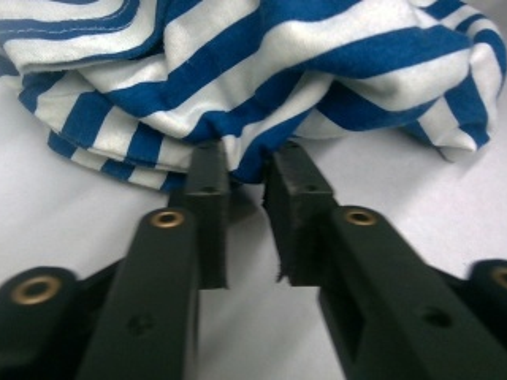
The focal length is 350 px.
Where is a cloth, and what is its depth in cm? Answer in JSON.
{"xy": [247, 64], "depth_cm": 9.5}
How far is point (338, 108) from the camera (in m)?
0.09
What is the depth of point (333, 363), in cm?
9.6
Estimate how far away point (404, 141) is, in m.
0.13
